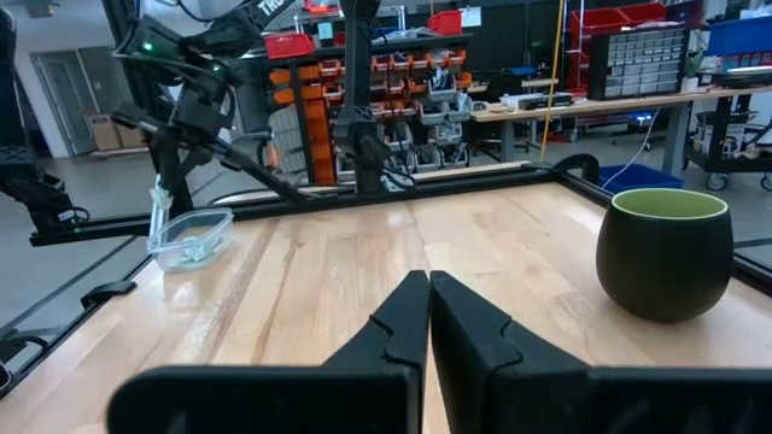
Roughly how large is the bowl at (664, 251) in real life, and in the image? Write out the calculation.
True size: about 12.5 cm
Edge pixels: (664, 188), (664, 322)
Size in the image = 322 - 188 = 134 px
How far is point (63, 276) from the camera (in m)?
2.54
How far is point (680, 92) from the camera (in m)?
2.25
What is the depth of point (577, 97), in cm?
237.5
